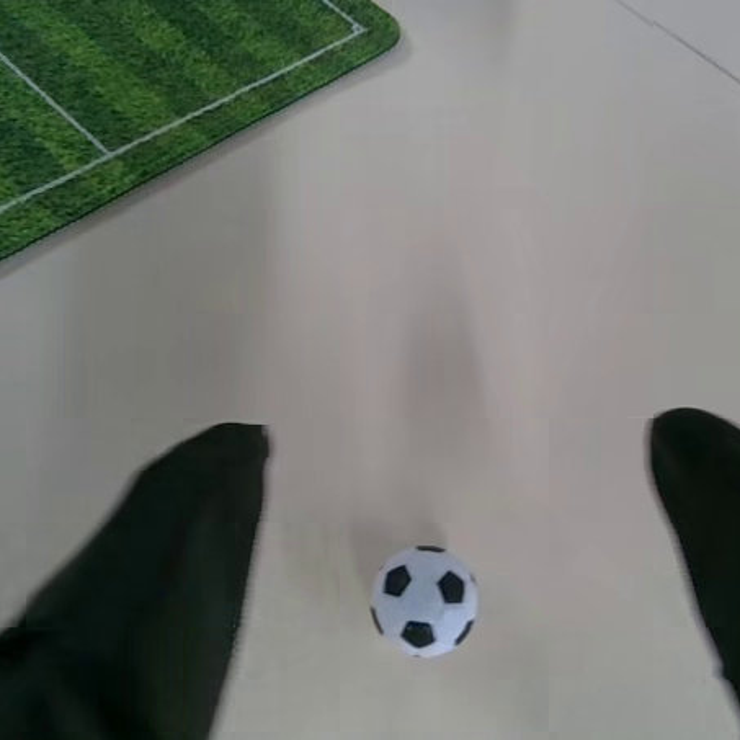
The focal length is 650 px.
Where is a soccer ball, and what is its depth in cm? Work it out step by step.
Location: (425, 603)
Edge pixels: (385, 563), (463, 640)
Size in the image = √((463 - 385)² + (640 - 563)²) = 110 px
Physical size ≈ 2.3 cm
Distance from the camera = focal length · physical size / size in the image = 650 · 2.3 / 110 = 13.6 cm
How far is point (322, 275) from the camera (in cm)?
19.4
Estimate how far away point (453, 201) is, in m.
0.218
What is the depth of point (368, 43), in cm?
24.8
